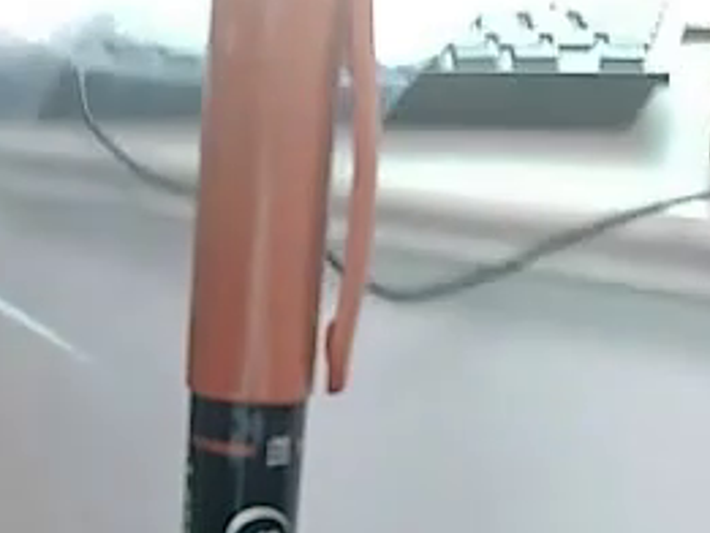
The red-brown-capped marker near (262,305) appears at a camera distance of 4.9 inches.
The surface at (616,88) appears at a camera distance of 16.1 inches.
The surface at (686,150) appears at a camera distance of 16.4 inches.
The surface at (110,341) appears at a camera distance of 21.6 inches.
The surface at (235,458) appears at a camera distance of 4.9 inches.
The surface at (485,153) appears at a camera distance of 16.7 inches.
